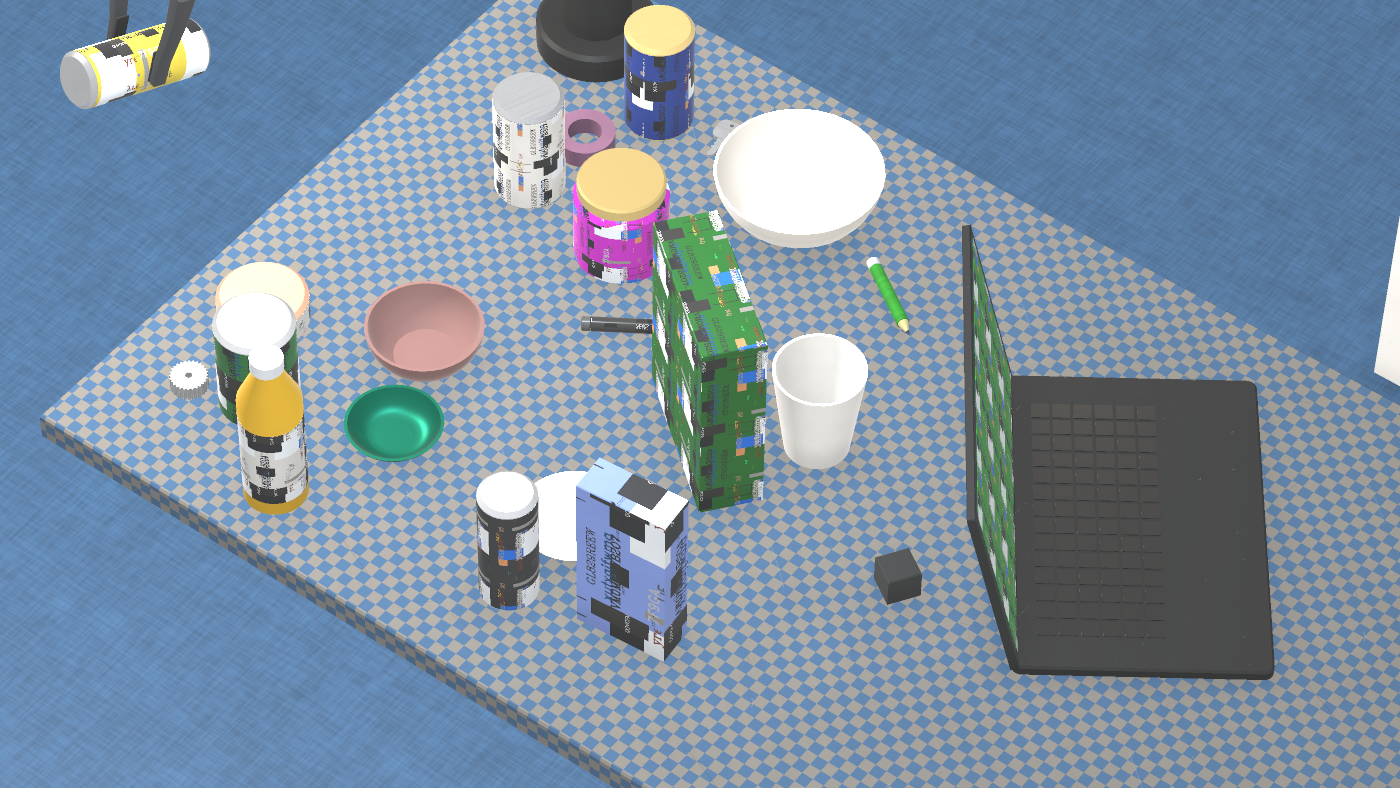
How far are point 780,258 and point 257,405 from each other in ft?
1.853

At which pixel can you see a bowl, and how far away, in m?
[424, 330], 4.824 m

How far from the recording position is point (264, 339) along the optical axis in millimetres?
4674

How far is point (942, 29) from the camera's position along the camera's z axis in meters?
6.410

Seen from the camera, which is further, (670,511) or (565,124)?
(565,124)

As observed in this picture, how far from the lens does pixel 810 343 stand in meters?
4.702

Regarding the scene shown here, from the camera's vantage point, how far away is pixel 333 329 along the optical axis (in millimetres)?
4829

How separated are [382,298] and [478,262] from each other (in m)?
0.124

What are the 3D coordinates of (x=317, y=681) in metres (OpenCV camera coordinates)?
(-0.414, 0.311, 5.754)

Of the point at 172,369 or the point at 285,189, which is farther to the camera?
the point at 285,189

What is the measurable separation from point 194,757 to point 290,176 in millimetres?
852

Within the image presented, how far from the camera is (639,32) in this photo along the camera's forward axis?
490.9 centimetres

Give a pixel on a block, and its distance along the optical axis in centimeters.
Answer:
(897, 576), 461.0 centimeters

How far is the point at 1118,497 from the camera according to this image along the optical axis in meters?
4.696

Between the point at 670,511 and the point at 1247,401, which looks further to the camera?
the point at 1247,401

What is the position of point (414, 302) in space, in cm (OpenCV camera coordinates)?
(-25.9, -8.3, 482.1)

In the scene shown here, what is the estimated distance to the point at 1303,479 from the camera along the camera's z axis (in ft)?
15.511

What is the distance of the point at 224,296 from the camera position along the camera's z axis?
4.807m

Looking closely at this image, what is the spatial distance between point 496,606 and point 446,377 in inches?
10.11
